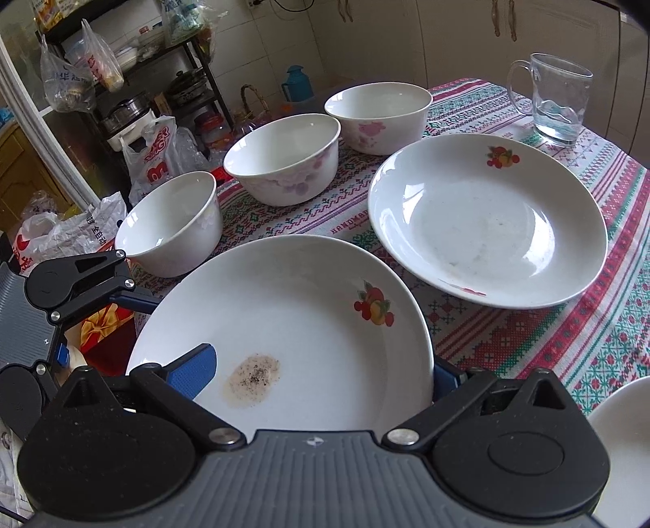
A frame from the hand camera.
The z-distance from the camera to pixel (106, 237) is 69.5 centimetres.
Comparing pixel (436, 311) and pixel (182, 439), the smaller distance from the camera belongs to pixel (182, 439).
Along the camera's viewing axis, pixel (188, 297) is 17.8 centimetres out.
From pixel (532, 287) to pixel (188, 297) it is 21.7 centimetres.
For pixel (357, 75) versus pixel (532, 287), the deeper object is pixel (357, 75).
